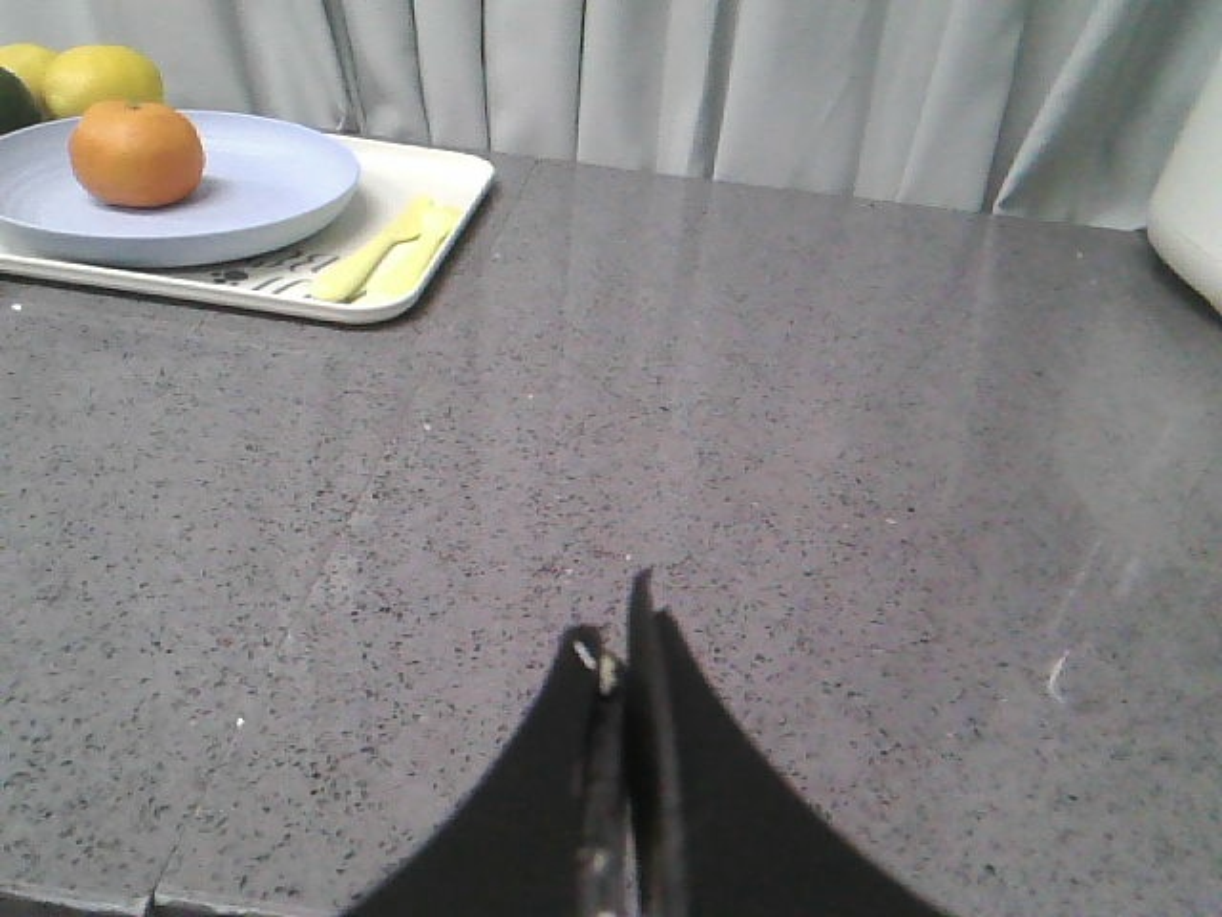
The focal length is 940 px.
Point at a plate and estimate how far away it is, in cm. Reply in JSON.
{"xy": [281, 180], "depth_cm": 66.4}
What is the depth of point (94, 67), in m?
0.658
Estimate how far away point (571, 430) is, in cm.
44.6
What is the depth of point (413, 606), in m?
0.342
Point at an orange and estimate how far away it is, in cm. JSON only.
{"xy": [134, 151], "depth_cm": 55.3}
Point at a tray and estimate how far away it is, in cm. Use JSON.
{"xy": [270, 281], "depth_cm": 53.3}
